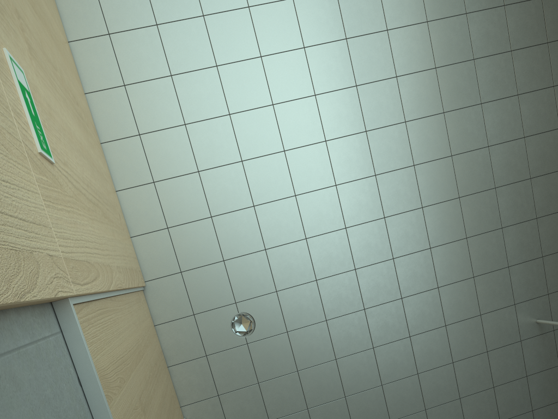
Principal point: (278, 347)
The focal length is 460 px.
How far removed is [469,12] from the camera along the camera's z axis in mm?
3478

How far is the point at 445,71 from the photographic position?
3.51 metres

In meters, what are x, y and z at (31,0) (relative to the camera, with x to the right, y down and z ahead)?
(-1.13, -1.58, 2.11)

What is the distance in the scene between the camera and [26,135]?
1353 mm

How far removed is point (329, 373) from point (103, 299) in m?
2.16

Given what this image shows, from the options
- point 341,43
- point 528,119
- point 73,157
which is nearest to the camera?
point 73,157

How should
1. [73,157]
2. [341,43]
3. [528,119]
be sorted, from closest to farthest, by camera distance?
[73,157] → [341,43] → [528,119]

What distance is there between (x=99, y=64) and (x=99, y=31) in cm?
20

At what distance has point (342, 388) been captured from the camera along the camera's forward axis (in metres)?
3.74

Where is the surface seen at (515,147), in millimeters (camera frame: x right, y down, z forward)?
(1892, -1602, 3699)

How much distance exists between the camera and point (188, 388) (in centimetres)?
351

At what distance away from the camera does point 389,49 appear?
11.2 ft

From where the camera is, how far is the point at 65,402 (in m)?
1.23

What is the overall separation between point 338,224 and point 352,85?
999 mm

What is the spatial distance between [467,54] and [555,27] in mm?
778

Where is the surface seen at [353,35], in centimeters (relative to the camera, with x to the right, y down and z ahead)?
(54, -226, 335)

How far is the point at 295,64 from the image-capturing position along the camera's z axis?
331cm

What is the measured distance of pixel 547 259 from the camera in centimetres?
389

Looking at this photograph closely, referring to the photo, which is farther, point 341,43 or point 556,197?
point 556,197

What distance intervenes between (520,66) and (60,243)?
12.7ft

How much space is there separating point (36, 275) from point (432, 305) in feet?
10.7

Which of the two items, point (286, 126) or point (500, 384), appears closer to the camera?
point (286, 126)

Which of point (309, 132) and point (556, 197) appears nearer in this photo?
point (309, 132)
